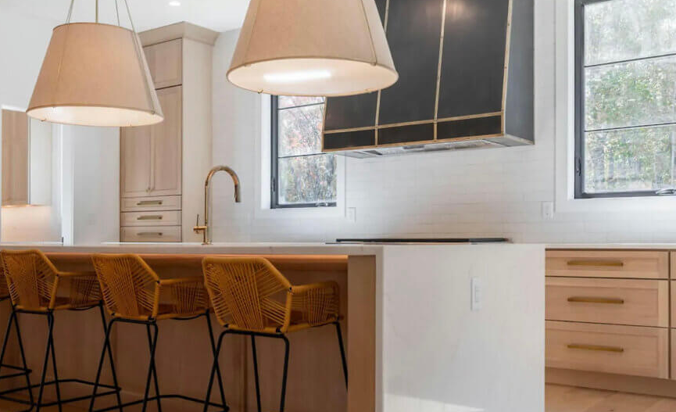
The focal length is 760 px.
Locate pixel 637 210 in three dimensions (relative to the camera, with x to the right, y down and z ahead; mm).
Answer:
(1798, 27, 4644)

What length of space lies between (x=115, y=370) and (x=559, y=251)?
2.49 meters

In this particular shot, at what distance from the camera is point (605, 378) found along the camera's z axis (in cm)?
430

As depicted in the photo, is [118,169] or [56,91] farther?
[118,169]

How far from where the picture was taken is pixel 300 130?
6.50 metres

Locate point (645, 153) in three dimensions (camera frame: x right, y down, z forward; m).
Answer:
(1.89, -0.32, 4.74)

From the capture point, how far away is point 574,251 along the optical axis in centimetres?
431

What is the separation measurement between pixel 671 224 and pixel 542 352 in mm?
1858

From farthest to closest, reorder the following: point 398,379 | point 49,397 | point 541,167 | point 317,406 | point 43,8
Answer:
point 43,8 → point 541,167 → point 49,397 → point 317,406 → point 398,379

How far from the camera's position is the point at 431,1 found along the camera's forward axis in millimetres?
5123

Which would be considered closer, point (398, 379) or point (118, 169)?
point (398, 379)

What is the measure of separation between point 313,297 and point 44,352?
81.9 inches

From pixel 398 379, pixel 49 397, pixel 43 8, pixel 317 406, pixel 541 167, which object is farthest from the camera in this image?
pixel 43 8

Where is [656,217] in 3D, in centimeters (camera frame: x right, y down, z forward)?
(189, 7, 458)

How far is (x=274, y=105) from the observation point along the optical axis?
666 cm

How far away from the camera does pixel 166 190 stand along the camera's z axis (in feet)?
21.9

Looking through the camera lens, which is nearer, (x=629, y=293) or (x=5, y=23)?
(x=629, y=293)

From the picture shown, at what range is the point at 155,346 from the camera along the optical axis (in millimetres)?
3345

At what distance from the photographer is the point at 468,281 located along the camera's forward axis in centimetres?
262

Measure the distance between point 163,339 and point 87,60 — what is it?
1.27 meters

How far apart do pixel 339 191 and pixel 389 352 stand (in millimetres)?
3891

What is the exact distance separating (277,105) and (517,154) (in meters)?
2.38

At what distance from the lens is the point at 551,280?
441 centimetres
